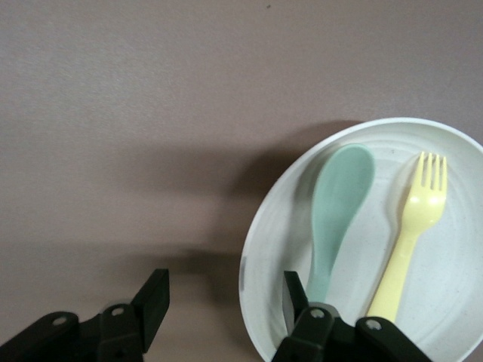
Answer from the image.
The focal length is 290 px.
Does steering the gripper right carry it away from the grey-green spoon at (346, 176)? No
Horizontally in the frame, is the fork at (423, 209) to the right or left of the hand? Right
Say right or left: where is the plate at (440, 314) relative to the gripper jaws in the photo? Right
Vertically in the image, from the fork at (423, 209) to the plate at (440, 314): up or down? Down
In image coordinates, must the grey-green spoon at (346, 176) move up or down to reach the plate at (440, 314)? Down
